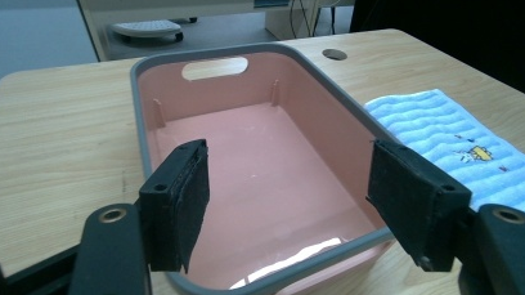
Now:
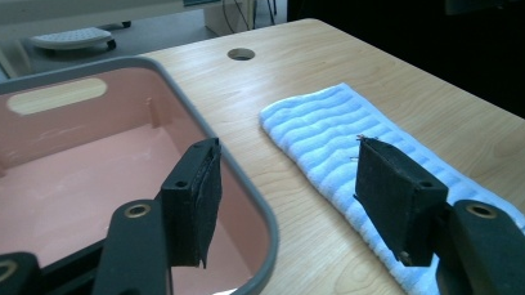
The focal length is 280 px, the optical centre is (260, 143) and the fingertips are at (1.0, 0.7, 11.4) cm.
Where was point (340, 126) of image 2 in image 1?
[439, 125]
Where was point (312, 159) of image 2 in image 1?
[417, 148]
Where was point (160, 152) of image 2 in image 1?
[280, 127]
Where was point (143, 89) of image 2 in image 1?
[274, 71]
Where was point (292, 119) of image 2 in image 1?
[394, 113]
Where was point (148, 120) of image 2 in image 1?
[268, 99]
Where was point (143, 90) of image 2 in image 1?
[274, 72]
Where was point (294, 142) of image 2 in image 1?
[399, 132]
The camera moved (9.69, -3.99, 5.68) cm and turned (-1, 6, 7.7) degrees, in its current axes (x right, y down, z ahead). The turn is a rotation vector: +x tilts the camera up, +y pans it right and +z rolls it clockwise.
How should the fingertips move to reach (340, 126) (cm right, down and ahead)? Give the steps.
Same point in image 1: (439, 125)
Lens distortion: small
With the camera's turn undone = (439, 125) rotated by (1, -6, -7.7) degrees = (397, 101)
Shift in x = 397 - 340 = 57 px
Pixels from centre = 397 - 260 = 137 px
Depth = (focal length × move right - pixels from centre × move ahead) / shift = (280 × 9.69 - 137 × 5.68) / 57 = (2713.2 - 778.16) / 57 = 1935.04 / 57 = 33.9 cm
Right of the camera = (x - centre x) × depth / focal length = (340 - 260) × 33.9 / 280 = 9.7 cm
Down from the camera = (y - centre y) × depth / focal length = (126 - 143) × 33.9 / 280 = -2.1 cm
Offset = (right, down, depth) - fingertips = (9.7, -2.1, 33.9) - (1.0, 0.7, 11.4) = (8.7, -2.8, 22.5) cm
Between the fingers? no
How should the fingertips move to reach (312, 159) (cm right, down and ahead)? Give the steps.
Same point in image 1: (417, 148)
Lens distortion: small
With the camera's turn undone = (417, 148) rotated by (1, -6, -7.7) degrees = (380, 125)
Shift in x = 380 - 312 = 68 px
Pixels from centre = 380 - 260 = 120 px
Depth = (focal length × move right - pixels from centre × move ahead) / shift = (280 × 9.69 - 120 × 5.68) / 68 = (2713.2 - 681.6) / 68 = 2031.6 / 68 = 29.9 cm
Right of the camera = (x - centre x) × depth / focal length = (312 - 260) × 29.9 / 280 = 5.6 cm
Down from the camera = (y - centre y) × depth / focal length = (159 - 143) × 29.9 / 280 = 1.7 cm
Offset = (right, down, depth) - fingertips = (5.6, 1.7, 29.9) - (1.0, 0.7, 11.4) = (4.6, 1.0, 18.5) cm
Between the fingers? no
